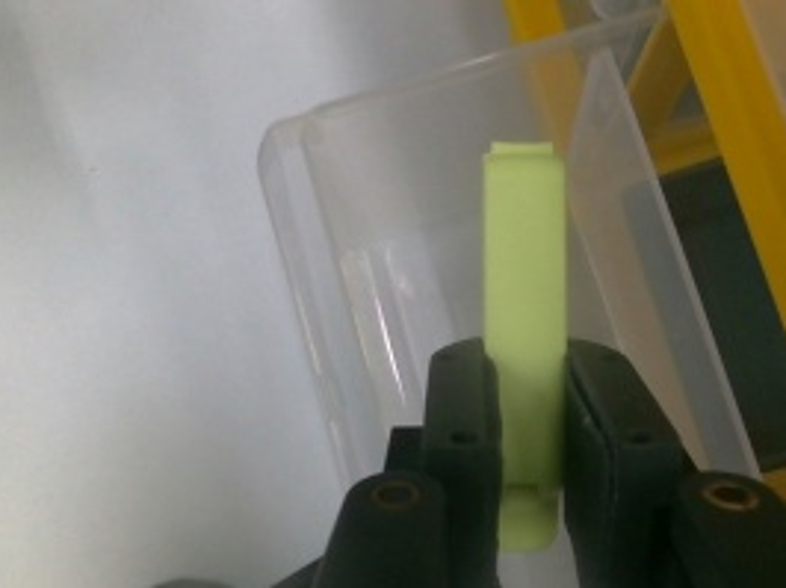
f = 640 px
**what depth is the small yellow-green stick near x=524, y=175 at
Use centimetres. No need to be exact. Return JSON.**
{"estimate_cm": 9}

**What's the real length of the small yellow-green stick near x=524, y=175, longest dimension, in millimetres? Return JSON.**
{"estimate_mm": 57}

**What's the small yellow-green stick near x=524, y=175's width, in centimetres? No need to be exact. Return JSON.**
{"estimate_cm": 1}

